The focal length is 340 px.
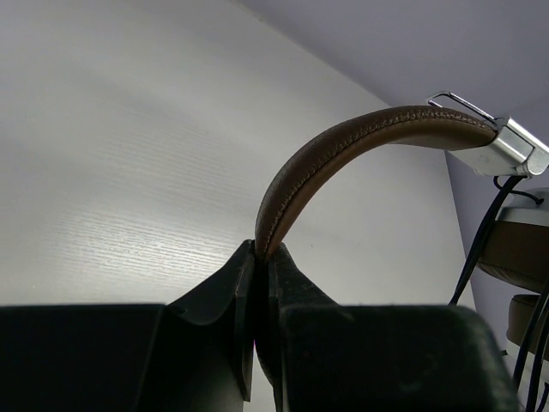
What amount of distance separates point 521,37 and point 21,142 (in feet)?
2.344

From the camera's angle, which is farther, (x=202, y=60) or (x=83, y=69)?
(x=202, y=60)

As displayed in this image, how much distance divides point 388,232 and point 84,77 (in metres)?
0.463

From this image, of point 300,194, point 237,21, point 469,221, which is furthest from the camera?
point 469,221

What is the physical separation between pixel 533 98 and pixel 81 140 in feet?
2.696

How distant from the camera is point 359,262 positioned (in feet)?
1.589

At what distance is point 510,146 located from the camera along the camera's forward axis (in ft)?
0.442

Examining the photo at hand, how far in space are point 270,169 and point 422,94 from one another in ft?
1.432

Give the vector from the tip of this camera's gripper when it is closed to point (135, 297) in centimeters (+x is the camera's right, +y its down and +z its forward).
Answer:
(-11.6, 5.8, 13.8)

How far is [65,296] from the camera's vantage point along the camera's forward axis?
0.256 m

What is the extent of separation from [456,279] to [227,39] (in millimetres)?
590

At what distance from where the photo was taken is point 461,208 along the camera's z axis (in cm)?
75.0

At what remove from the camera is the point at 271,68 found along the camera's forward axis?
490mm

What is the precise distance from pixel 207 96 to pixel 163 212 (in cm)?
15.9

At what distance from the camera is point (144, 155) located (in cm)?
32.9

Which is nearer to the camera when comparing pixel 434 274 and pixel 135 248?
pixel 135 248

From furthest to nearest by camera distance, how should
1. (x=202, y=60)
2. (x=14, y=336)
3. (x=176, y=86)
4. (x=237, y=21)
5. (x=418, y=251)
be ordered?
(x=418, y=251), (x=237, y=21), (x=202, y=60), (x=176, y=86), (x=14, y=336)

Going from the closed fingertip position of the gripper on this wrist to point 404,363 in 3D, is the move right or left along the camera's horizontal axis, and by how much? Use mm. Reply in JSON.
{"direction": "right", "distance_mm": 18}

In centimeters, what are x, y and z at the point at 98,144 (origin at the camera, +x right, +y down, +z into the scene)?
(-16.3, -6.0, 30.4)

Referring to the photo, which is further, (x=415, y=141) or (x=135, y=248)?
(x=135, y=248)

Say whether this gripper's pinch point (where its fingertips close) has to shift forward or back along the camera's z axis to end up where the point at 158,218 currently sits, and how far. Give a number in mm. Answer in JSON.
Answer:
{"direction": "forward", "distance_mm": 170}

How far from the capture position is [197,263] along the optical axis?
1.086 feet

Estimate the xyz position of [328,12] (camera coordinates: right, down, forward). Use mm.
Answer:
(79, -305, 511)

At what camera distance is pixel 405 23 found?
529mm

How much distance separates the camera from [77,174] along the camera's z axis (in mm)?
286

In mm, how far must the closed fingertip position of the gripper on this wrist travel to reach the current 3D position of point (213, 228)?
213

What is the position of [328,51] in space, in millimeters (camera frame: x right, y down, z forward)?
(89, -276, 580)
